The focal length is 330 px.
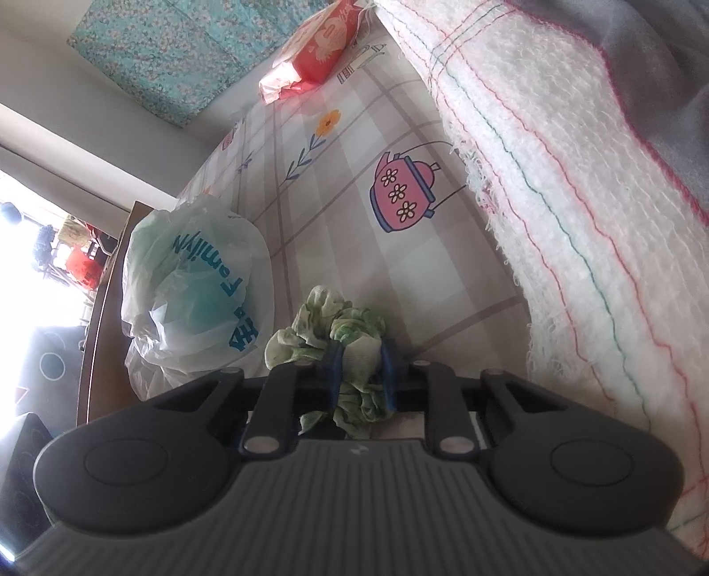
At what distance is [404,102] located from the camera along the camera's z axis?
0.26 metres

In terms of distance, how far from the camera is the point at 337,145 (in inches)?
11.79

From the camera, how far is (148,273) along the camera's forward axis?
28.5 centimetres

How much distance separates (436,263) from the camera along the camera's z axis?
0.18m

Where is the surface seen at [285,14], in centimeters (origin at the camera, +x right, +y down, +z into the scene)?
(-40.0, -140.9, 139.0)

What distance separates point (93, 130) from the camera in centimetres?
129.0

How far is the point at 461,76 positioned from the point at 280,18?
1.86 meters

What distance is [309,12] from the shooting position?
4.585 feet

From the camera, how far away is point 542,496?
0.04 metres

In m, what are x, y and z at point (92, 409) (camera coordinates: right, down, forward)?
(-0.300, 0.157, 0.259)

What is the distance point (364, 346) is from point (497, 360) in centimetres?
6.4

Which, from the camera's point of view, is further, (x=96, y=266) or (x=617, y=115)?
(x=96, y=266)

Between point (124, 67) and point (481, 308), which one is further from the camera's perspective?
point (124, 67)

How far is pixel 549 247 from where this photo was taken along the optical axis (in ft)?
0.36

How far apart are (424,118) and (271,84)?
301mm

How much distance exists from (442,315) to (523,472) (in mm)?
123

